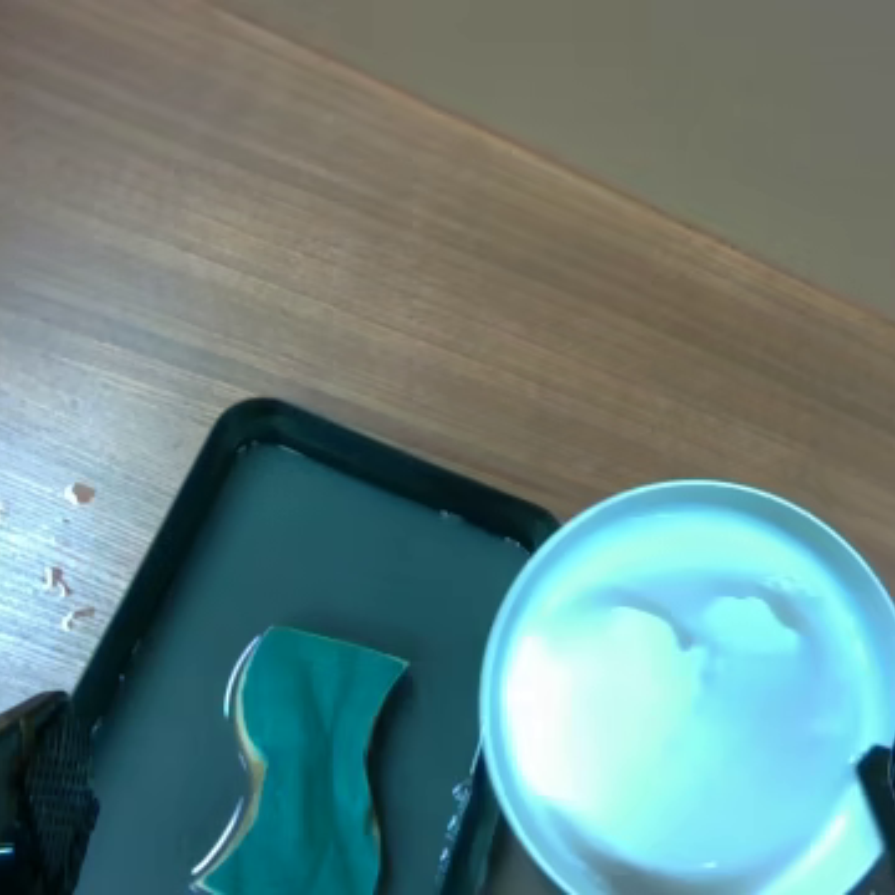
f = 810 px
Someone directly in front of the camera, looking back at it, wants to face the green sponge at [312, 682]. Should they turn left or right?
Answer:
right
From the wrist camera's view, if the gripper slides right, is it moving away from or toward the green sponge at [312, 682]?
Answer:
away from
